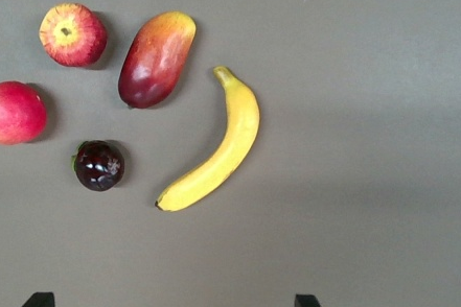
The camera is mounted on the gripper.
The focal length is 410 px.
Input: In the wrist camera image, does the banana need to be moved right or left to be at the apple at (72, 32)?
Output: left
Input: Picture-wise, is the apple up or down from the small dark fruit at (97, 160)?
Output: up
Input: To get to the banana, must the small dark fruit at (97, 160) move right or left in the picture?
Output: right
